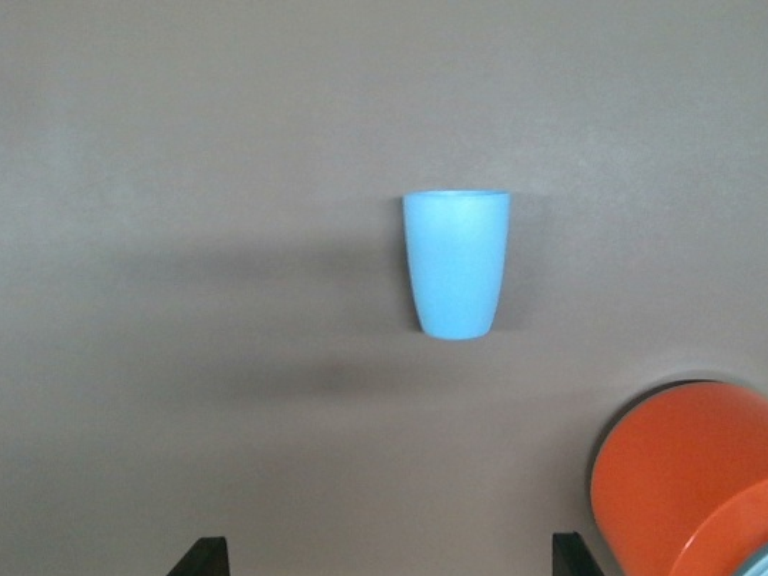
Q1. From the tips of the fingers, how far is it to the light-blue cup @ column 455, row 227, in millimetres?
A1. 257 mm

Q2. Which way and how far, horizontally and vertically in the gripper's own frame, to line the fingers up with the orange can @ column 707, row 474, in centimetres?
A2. 18.7 cm to the right, 4.2 cm down

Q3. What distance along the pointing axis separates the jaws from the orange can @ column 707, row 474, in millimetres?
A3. 173 mm

